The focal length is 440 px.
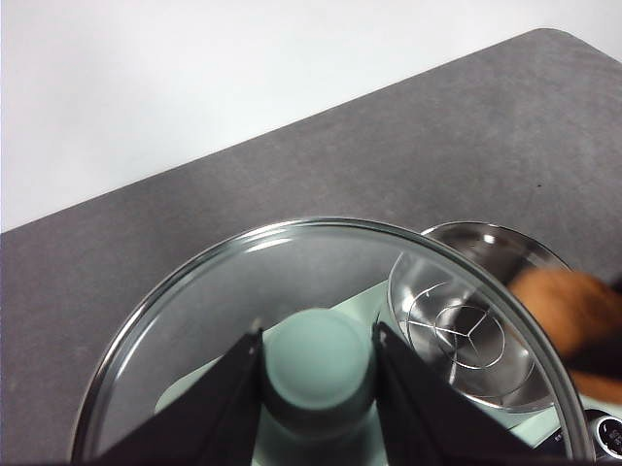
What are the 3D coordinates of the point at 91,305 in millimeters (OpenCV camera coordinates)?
(-246, 78, 481)

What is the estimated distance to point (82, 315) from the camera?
18.66 inches

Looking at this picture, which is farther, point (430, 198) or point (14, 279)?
point (430, 198)

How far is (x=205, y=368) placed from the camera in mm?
163

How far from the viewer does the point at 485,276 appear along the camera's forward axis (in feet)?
0.533

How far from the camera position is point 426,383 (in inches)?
3.42

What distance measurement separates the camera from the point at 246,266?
18.0cm

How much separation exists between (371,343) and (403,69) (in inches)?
27.87

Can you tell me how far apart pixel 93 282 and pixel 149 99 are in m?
0.220

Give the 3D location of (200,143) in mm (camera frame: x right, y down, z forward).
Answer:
(-162, -124, 608)

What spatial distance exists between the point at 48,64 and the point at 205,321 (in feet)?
1.311

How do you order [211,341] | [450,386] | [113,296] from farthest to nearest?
[113,296], [211,341], [450,386]

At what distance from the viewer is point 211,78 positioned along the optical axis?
0.546 metres

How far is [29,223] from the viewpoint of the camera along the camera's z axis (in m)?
0.547

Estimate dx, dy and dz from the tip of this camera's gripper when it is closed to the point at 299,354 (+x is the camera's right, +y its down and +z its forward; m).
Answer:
(-0.006, 0.000, -0.015)

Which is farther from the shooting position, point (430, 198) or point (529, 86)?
point (529, 86)

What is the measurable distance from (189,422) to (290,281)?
0.370 feet

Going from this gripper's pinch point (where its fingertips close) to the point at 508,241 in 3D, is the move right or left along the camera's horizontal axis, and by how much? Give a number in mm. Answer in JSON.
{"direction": "right", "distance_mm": 163}

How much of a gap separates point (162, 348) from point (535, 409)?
0.244 metres

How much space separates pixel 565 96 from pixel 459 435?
81.1 centimetres

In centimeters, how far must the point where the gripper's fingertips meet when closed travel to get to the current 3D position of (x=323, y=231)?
6.8

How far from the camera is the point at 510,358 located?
15.47 inches

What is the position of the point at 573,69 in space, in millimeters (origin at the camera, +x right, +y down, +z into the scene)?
(452, -291, 785)

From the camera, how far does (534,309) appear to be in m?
0.300

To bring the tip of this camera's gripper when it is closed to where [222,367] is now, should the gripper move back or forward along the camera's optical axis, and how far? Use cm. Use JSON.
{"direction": "back", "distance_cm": 2.7}

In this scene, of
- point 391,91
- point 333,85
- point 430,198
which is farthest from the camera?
point 391,91
